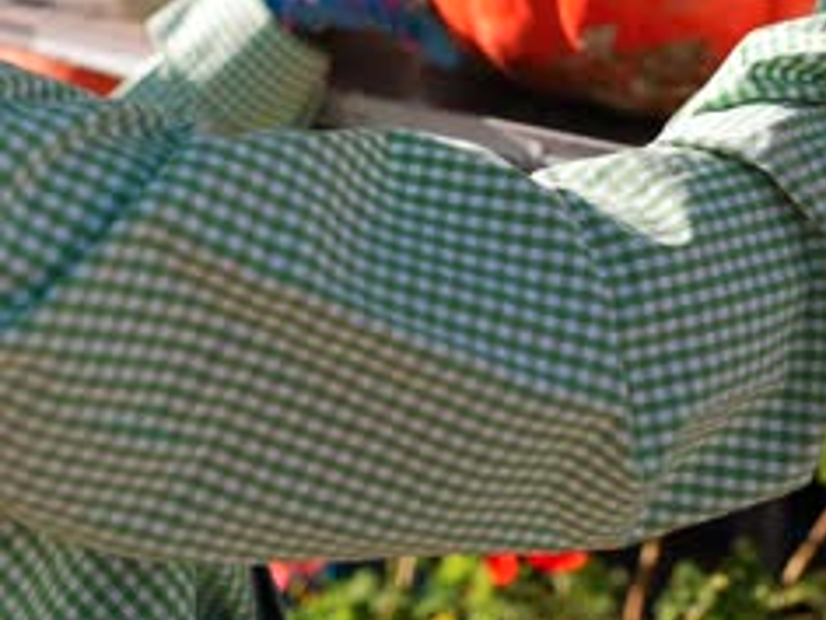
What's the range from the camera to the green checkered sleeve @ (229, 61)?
The camera is 1.68 metres from the green checkered sleeve @ (229, 61).

